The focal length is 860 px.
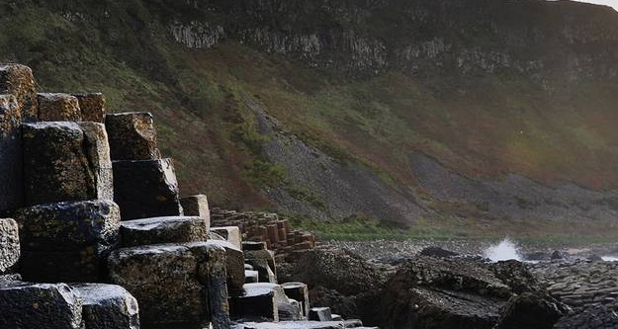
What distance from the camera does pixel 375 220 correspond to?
5603 centimetres

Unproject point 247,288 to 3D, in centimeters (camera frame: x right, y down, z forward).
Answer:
(-67, 135, 921)

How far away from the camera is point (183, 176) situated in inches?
1993

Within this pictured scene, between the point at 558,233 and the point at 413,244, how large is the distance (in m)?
20.7

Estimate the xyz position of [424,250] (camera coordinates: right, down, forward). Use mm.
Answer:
(5182, 3894, 38670)

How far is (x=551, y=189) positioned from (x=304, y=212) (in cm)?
2775

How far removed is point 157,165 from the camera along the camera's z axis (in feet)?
26.4

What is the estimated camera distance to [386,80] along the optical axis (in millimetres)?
81149

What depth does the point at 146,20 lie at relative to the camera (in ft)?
216

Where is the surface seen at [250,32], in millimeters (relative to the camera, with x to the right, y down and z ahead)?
(-5075, -11254, 74918)

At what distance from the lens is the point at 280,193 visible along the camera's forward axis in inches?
2137

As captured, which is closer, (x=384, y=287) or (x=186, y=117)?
(x=384, y=287)

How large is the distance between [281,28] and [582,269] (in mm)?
49320

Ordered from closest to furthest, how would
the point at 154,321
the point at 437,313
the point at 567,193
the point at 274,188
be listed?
the point at 154,321 → the point at 437,313 → the point at 274,188 → the point at 567,193

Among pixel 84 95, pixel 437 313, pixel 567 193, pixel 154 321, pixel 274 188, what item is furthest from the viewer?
pixel 567 193

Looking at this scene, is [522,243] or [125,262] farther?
[522,243]

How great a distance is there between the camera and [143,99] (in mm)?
56533

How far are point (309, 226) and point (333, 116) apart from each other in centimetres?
2325

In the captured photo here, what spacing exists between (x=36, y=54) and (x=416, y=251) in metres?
27.2

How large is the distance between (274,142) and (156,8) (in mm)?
16440

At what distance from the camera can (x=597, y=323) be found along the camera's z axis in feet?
39.0

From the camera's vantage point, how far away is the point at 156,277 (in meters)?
5.84

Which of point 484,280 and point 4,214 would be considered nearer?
point 4,214
